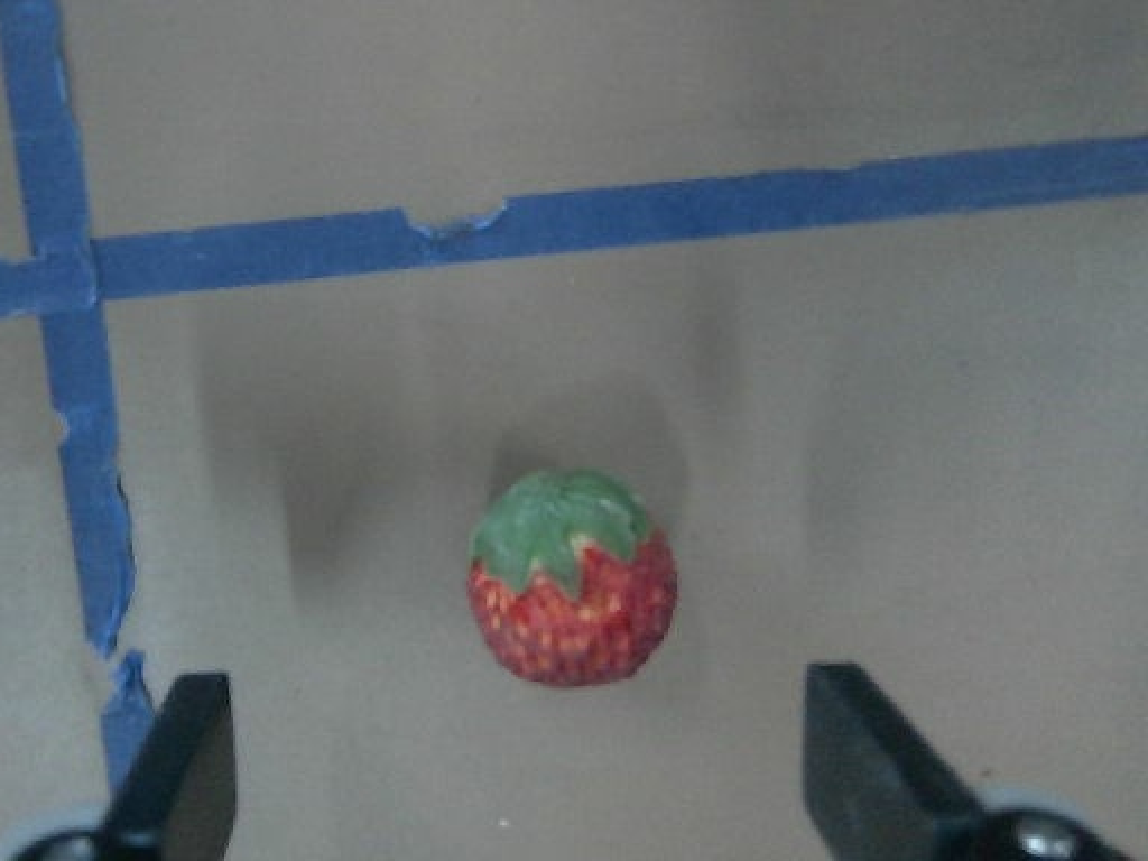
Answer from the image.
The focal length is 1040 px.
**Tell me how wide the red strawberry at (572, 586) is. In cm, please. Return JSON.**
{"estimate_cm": 3.1}

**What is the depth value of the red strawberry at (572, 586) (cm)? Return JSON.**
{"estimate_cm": 15.0}

